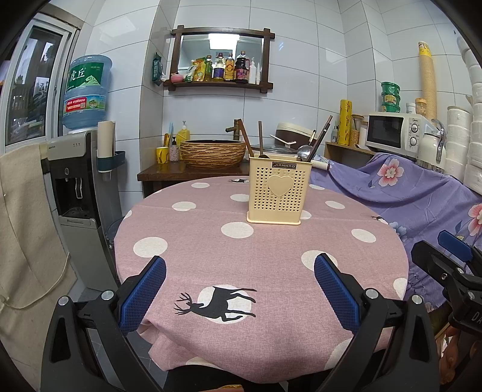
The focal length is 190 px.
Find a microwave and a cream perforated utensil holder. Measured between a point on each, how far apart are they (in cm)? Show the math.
Microwave: at (392, 132), depth ≈ 74.9 cm
Cream perforated utensil holder: at (278, 183), depth ≈ 39.7 cm
Difference across the image ≈ 88.2 cm
Depth difference = 74.9 - 39.7 = 35.2 cm
Total distance = √(difference across the image² + depth difference²) = √(88.2² + 35.2²) = 95.0 cm
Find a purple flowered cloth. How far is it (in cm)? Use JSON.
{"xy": [390, 183], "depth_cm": 67.3}
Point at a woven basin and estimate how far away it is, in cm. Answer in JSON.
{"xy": [205, 154], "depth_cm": 89.1}
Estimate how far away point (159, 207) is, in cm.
49.0
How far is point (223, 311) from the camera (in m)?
0.21
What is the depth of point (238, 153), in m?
0.97
